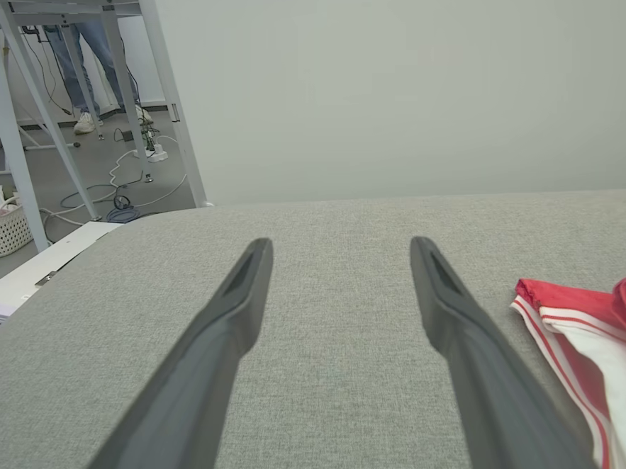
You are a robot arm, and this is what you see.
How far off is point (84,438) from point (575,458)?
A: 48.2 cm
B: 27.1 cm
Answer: B
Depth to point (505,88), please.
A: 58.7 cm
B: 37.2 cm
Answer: A
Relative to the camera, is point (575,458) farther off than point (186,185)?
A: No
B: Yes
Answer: A
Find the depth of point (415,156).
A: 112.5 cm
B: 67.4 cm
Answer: B
